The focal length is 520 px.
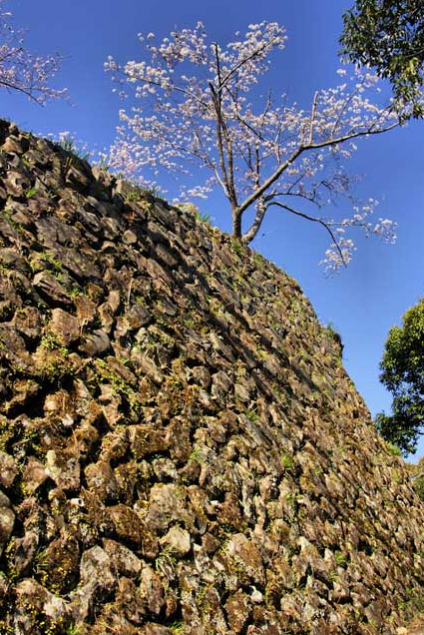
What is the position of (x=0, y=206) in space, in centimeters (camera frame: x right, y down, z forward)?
(-204, -107, 495)

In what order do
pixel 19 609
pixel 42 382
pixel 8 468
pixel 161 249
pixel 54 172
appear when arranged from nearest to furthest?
pixel 19 609
pixel 8 468
pixel 42 382
pixel 54 172
pixel 161 249

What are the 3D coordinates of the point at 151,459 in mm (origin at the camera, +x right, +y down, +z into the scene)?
(-525, 1222, 4463)

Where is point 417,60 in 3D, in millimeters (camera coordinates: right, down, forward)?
(2612, -3273, 6797)

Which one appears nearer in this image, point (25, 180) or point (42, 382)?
point (42, 382)

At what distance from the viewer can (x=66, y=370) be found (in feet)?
13.9

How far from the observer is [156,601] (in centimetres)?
353

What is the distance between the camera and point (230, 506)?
4.98m

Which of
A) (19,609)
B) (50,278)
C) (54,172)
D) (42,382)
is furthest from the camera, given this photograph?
(54,172)

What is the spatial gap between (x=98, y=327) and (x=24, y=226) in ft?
4.08

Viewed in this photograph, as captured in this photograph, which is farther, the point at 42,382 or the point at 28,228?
the point at 28,228

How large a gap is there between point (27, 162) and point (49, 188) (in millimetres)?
374

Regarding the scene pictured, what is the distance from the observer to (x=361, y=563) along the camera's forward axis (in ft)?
22.2

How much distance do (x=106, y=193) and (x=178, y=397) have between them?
10.1ft

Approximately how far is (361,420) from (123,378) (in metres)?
7.55

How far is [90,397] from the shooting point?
4.27m

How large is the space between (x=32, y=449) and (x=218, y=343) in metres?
3.92

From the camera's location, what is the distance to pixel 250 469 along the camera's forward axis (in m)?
5.74

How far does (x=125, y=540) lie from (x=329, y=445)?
5.45 m

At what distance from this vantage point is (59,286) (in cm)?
489

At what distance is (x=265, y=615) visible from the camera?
14.6ft

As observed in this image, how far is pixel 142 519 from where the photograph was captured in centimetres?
393

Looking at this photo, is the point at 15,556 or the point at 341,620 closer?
the point at 15,556
